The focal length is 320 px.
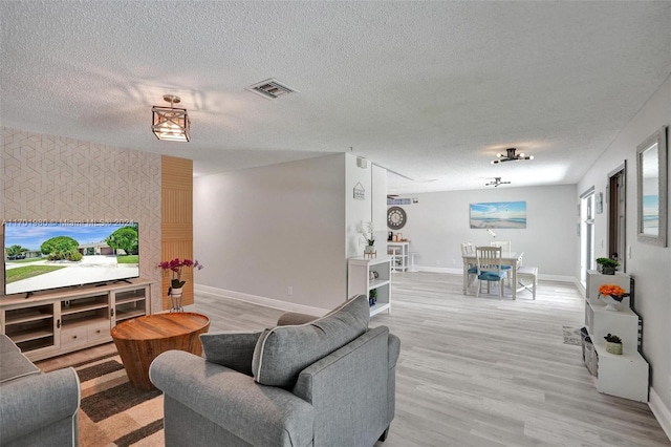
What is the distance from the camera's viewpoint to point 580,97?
2639 mm

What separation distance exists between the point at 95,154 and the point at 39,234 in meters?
1.20

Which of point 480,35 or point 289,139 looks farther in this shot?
point 289,139

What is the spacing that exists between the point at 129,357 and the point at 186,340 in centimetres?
43

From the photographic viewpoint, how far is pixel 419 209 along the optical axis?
10.2 m

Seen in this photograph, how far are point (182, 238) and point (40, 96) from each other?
2.76 m

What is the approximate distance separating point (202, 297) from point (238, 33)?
5313 mm

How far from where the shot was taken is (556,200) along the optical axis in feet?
26.9

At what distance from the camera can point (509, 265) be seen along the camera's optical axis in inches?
269

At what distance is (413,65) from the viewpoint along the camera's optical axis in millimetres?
2127

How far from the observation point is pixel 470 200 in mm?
9320

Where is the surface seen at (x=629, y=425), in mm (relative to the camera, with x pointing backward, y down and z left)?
(-2252, 1401, -2042)

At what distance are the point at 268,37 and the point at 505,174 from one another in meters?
6.09

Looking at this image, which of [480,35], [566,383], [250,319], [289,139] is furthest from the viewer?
[250,319]

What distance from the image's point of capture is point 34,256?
11.1ft

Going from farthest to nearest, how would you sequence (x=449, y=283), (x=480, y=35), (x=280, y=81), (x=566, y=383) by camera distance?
(x=449, y=283)
(x=566, y=383)
(x=280, y=81)
(x=480, y=35)

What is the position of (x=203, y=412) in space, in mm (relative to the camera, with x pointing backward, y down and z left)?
(-1479, 863, 600)

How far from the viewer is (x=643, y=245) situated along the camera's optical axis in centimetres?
274

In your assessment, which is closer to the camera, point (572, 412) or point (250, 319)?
point (572, 412)

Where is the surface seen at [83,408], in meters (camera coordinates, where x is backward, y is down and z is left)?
(-2.40, 1.37, 1.87)

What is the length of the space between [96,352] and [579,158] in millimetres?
6973

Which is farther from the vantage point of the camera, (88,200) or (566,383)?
(88,200)

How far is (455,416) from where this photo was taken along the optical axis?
2.35 m
